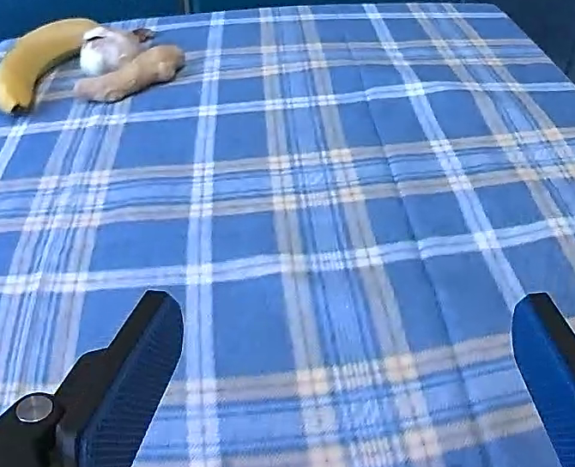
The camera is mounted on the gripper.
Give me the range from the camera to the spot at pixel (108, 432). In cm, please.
8.2 cm
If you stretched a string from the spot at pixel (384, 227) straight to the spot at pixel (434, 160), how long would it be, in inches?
2.8 in
